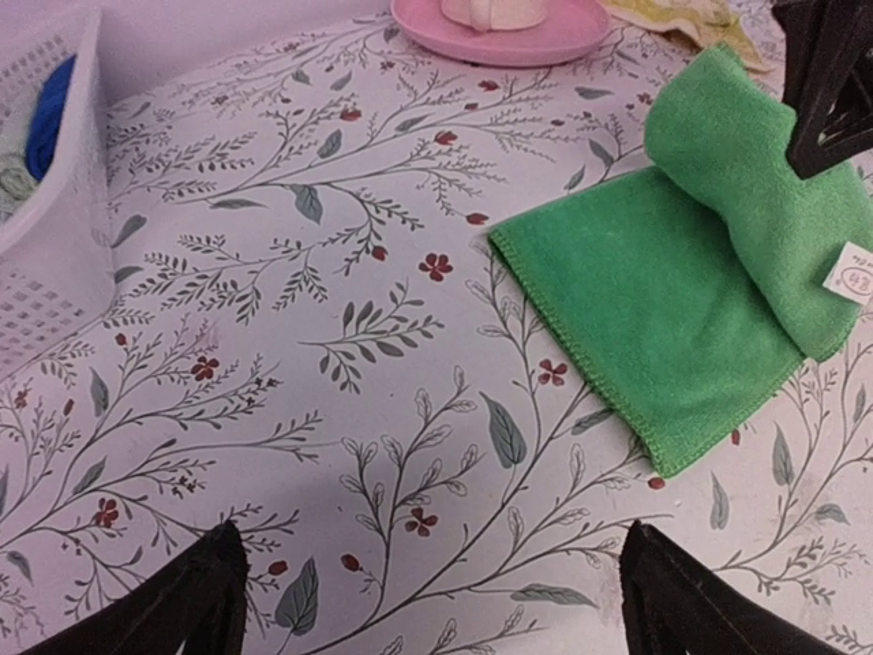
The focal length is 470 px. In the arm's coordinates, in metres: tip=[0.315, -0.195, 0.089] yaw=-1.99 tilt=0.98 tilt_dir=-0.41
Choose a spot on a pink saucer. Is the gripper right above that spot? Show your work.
Pink saucer: pixel (574, 27)
Going straight down, the gripper lands at: (437, 562)
Offset right in the image ≈ 0.132 m
Offset up in the image ≈ 0.416 m
Image right, in the arm's axes = (cos(yaw), sin(yaw)) = (cos(-1.99), sin(-1.99)) = (-0.407, -0.913)
Image up, in the arm's axes = (-sin(yaw), cos(yaw)) = (0.913, -0.407)
Move = offset right · image right + offset up · image up = 0.132 · (-0.407, -0.913) + 0.416 · (0.913, -0.407) = (0.326, -0.290) m
New position = tip + move = (0.315, -0.195) + (0.326, -0.290) = (0.641, -0.485) m
Distance to move = √(0.326² + (-0.290)²) = 0.436 m
Lined up (within 0.02 m)? 0.436 ≥ 0.02, so no
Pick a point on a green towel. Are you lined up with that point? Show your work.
Green towel: pixel (674, 276)
Going straight down, the gripper lands at: (437, 562)
Offset right in the image ≈ 0.126 m
Offset up in the image ≈ 0.130 m
Image right, in the arm's axes = (cos(yaw), sin(yaw)) = (cos(-1.99), sin(-1.99)) = (-0.407, -0.913)
Image up, in the arm's axes = (-sin(yaw), cos(yaw)) = (0.913, -0.407)
Move = offset right · image right + offset up · image up = 0.126 · (-0.407, -0.913) + 0.130 · (0.913, -0.407) = (0.067, -0.168) m
New position = tip + move = (0.315, -0.195) + (0.067, -0.168) = (0.382, -0.363) m
Distance to move = √(0.067² + (-0.168)²) = 0.181 m
Lined up (within 0.02 m)? 0.181 ≥ 0.02, so no
